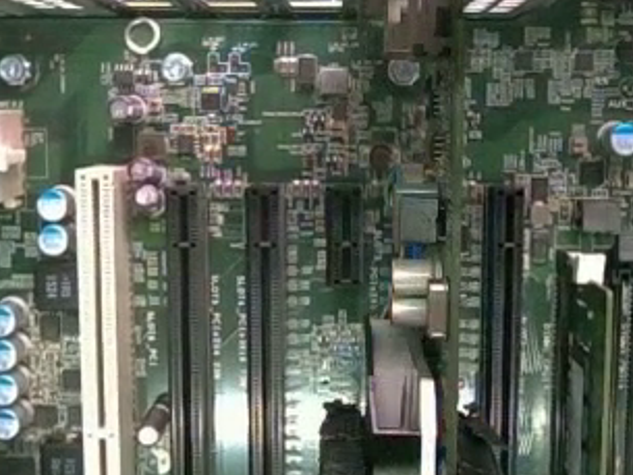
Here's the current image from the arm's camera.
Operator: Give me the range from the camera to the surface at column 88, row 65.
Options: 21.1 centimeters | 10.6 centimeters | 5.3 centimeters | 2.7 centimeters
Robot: 21.1 centimeters
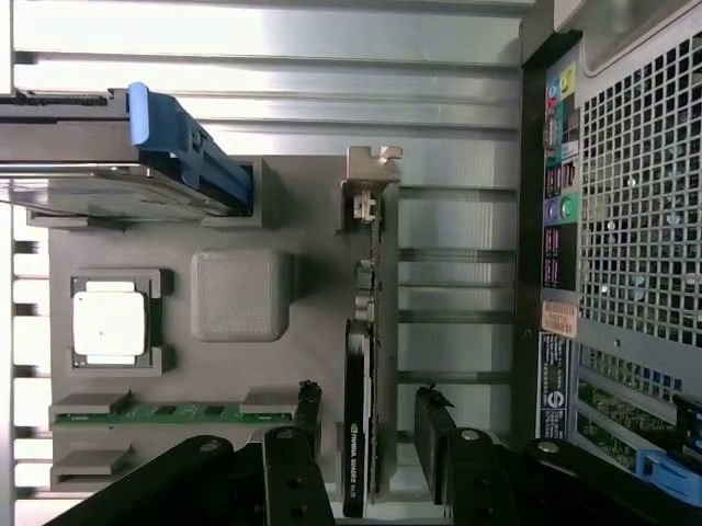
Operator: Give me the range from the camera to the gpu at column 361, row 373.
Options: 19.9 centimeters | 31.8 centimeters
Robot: 19.9 centimeters
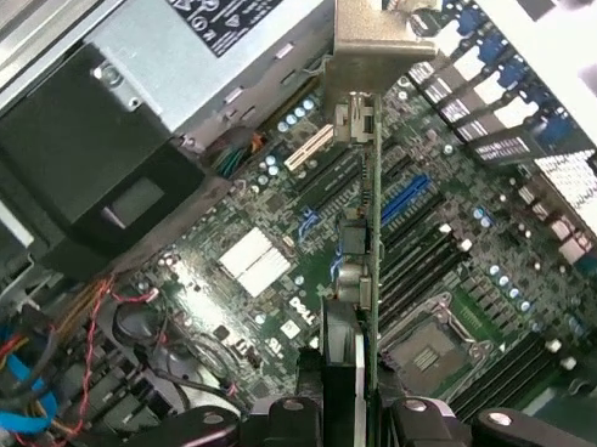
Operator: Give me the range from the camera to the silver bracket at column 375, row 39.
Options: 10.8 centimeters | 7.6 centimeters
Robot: 10.8 centimeters
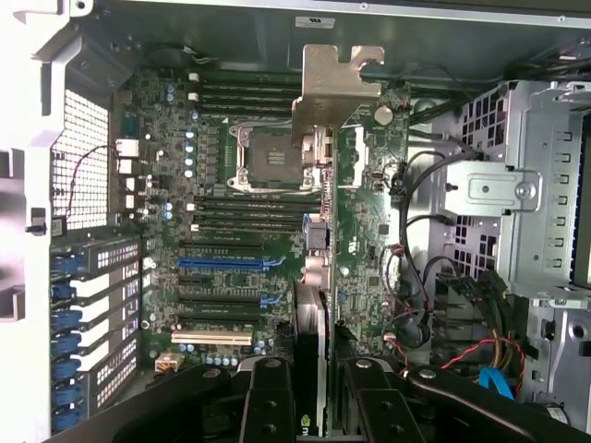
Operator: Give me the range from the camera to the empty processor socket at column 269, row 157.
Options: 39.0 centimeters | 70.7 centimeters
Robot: 39.0 centimeters
